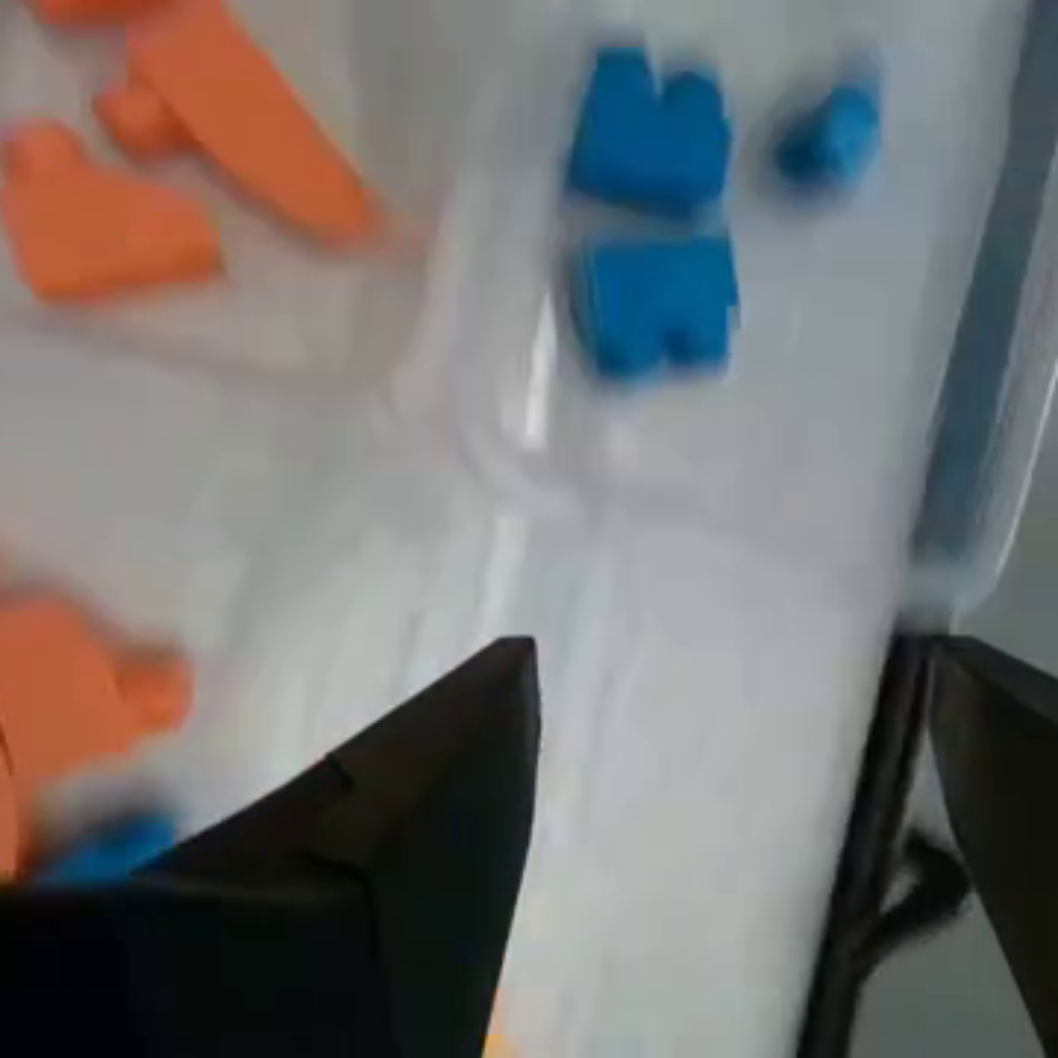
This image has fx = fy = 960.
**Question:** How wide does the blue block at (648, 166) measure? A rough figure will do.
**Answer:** Probably around 6 cm.

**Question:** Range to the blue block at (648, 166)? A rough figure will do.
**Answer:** I'd estimate 38 cm.

